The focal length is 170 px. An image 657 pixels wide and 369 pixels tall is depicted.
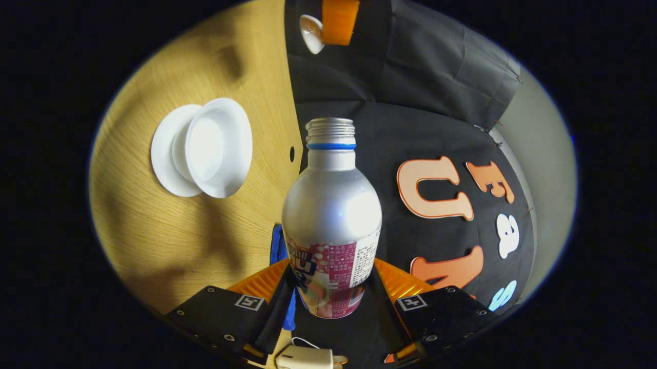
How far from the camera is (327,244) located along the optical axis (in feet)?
0.263

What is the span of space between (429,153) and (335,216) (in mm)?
701

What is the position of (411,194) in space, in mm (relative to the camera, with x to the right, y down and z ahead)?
(282, 23, 523)

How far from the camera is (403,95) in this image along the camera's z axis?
62.9 centimetres

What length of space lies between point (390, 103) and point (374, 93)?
0.366ft

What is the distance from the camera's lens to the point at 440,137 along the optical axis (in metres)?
0.645

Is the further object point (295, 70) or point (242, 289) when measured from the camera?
point (295, 70)

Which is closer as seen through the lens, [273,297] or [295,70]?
[273,297]

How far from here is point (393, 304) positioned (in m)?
0.066

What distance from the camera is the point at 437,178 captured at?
1.778 feet

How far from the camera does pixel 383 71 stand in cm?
52.6

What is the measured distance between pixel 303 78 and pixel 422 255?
87.0 cm

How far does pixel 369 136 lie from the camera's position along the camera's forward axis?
0.652 m

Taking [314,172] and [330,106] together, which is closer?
[314,172]

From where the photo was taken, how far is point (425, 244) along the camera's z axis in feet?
1.410

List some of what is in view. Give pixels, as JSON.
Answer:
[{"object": "teacup", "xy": [218, 147]}, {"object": "blue cloth", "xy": [280, 245]}, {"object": "silver water bottle", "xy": [331, 205]}]

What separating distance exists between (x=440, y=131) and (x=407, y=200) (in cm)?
50.5

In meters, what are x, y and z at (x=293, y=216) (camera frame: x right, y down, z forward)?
(-0.020, 0.017, 0.086)
